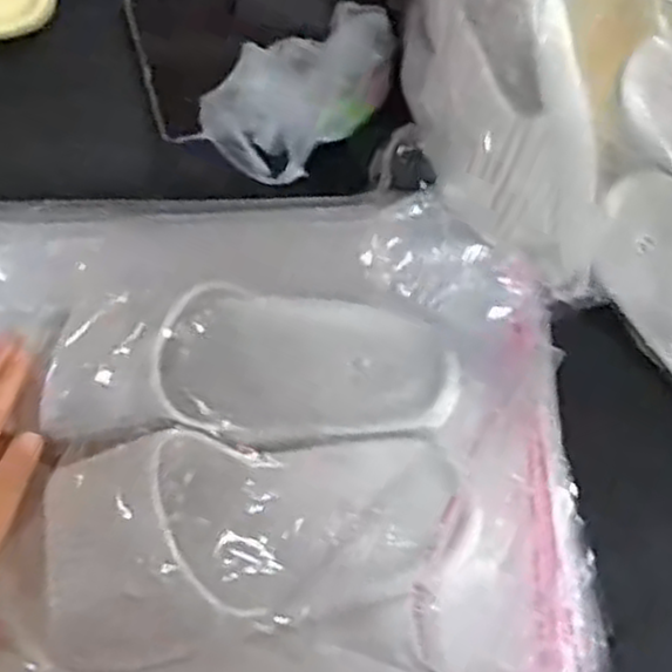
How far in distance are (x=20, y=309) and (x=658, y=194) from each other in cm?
38.6

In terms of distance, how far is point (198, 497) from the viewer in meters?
0.469

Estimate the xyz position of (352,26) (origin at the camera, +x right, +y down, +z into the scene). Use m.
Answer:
(0.013, -0.223, 0.634)

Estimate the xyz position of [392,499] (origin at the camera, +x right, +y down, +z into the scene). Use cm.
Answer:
(3.2, 9.0, 48.6)

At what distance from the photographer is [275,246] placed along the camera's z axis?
55.4 centimetres

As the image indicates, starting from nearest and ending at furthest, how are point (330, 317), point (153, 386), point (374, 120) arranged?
point (153, 386), point (330, 317), point (374, 120)

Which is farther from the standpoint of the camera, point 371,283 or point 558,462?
point 371,283

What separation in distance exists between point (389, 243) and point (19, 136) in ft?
1.204

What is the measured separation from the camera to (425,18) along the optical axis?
553 mm

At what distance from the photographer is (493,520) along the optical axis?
18.74 inches

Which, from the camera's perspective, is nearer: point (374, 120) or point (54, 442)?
point (54, 442)

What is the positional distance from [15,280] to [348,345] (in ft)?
0.672

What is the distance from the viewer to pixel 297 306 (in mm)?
519

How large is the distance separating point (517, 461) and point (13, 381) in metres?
0.292

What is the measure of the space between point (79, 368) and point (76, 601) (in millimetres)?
123

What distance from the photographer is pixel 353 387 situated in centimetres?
51.3

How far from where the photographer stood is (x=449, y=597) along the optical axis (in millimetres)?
468

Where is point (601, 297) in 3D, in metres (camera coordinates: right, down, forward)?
(0.163, -0.024, 0.524)

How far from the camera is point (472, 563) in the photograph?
471 millimetres

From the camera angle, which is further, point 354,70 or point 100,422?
point 354,70

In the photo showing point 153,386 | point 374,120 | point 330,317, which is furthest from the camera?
point 374,120

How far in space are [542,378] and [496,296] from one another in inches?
2.40

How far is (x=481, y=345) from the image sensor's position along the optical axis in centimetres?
54.6
